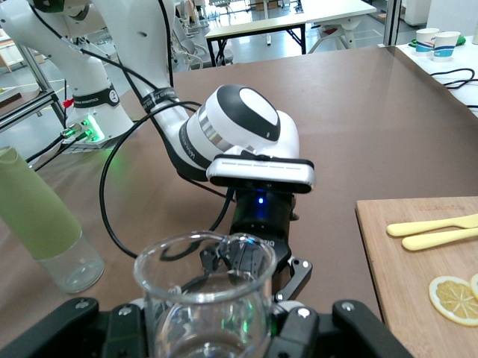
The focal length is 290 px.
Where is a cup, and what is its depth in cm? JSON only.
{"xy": [205, 281], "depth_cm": 14.1}
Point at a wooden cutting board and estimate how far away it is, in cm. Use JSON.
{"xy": [402, 272], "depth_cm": 36.6}
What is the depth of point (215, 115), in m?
0.39
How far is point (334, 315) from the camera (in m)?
0.10
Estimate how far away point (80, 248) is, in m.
0.43
